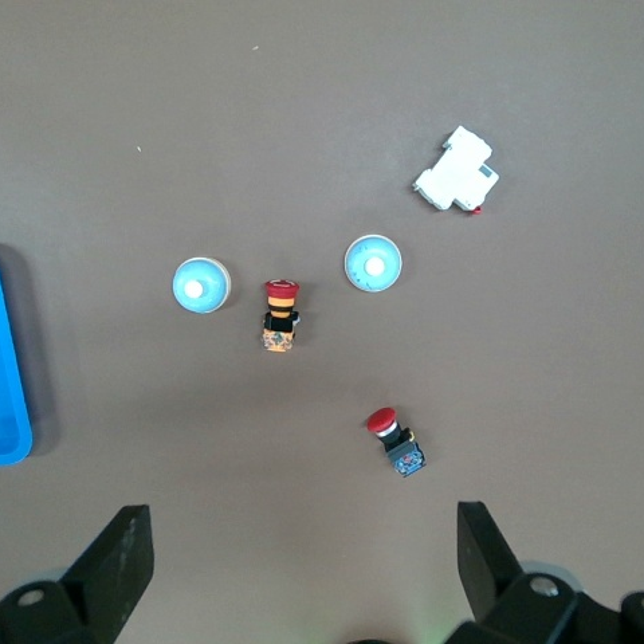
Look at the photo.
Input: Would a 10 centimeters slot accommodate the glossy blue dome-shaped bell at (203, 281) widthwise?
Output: Yep
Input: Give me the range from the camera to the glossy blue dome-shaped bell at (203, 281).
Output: Close to 56.4 centimeters.
